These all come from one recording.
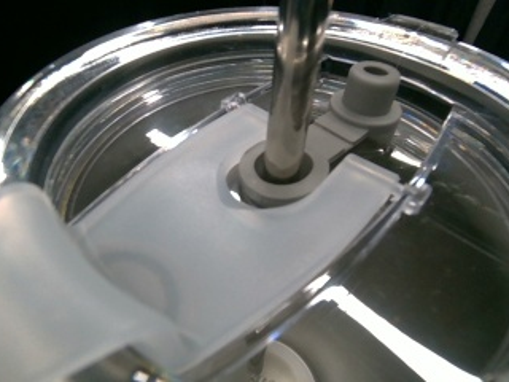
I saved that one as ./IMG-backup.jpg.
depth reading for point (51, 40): 107.5 cm
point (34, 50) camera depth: 105.4 cm
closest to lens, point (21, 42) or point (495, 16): Point (21, 42)
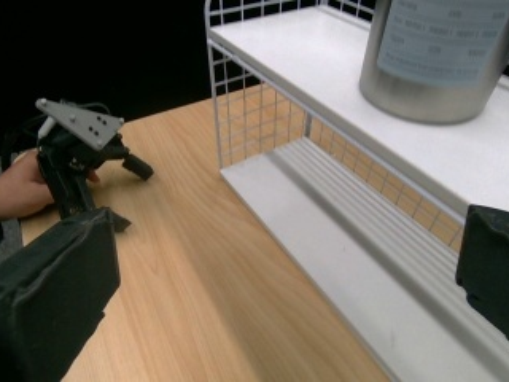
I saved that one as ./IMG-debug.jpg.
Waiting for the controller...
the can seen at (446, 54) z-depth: 19.2 cm
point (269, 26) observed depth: 35.5 cm
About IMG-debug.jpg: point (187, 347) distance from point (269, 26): 32.7 cm
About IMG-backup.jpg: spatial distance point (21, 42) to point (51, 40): 8.8 cm
